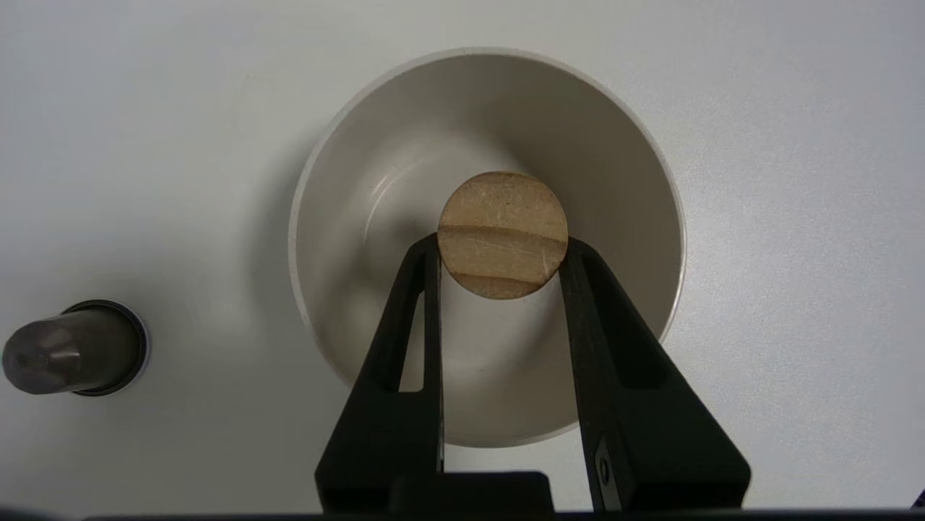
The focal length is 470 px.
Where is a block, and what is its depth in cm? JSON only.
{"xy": [502, 234], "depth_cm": 11.8}
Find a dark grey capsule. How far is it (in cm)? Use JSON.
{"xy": [72, 346], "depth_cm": 15.5}
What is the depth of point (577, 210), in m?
0.18
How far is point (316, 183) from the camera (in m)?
0.15
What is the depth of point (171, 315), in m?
0.18
